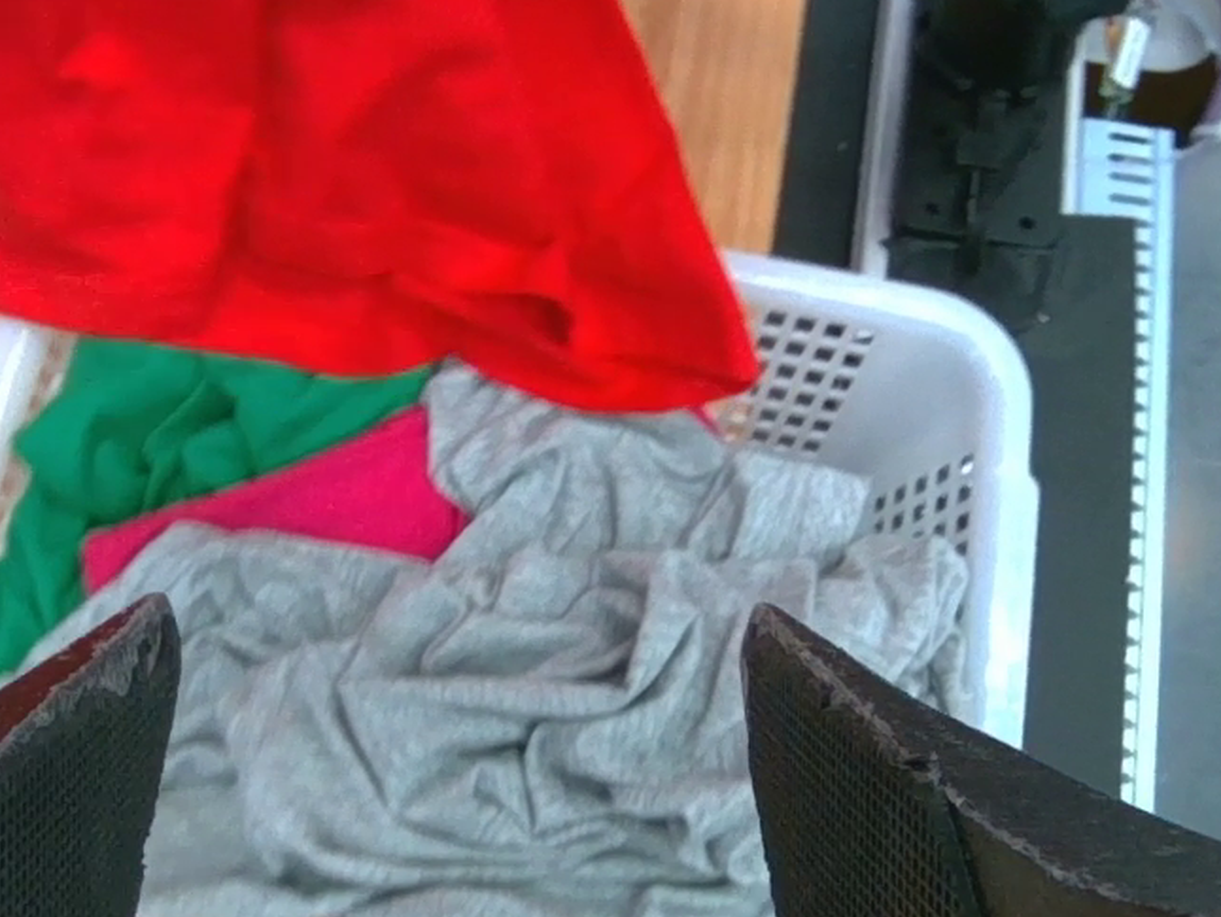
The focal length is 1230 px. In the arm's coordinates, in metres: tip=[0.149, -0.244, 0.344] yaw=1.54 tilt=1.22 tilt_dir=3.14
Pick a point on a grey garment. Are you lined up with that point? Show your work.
Grey garment: pixel (460, 770)
Going straight down, the gripper lands at: (522, 809)
Error right in the picture: about -0.018 m
Error up in the picture: about 0.011 m
Picture right, in the arm's axes = (cos(yaw), sin(yaw)) = (cos(1.54), sin(1.54)) = (0.031, 1.000)
Picture up, in the arm's axes = (-sin(yaw), cos(yaw)) = (-1.000, 0.031)
Move = error right * picture right + error up * picture up = -0.018 * (0.031, 1.000) + 0.011 * (-1.000, 0.031) = (-0.012, -0.018) m
Goal = tip + move = (0.149, -0.244) + (-0.012, -0.018) = (0.137, -0.262) m
Length of the move = sqrt((-0.012)^2 + (-0.018)^2) = 0.022 m
Lined up (within 0.02 m)? 0.022 >= 0.02, so no
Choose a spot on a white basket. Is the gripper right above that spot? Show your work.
White basket: pixel (889, 397)
Going straight down, the gripper lands at: (522, 809)
Error right in the picture: about 0.132 m
Error up in the picture: about 0.150 m
Picture right, in the arm's axes = (cos(yaw), sin(yaw)) = (cos(1.54), sin(1.54)) = (0.031, 1.000)
Picture up, in the arm's axes = (-sin(yaw), cos(yaw)) = (-1.000, 0.031)
Move = error right * picture right + error up * picture up = 0.132 * (0.031, 1.000) + 0.150 * (-1.000, 0.031) = (-0.146, 0.137) m
Goal = tip + move = (0.149, -0.244) + (-0.146, 0.137) = (0.003, -0.107) m
Length of the move = sqrt((-0.146)^2 + 0.137^2) = 0.200 m
Lined up (within 0.02 m)? 0.200 >= 0.02, so no
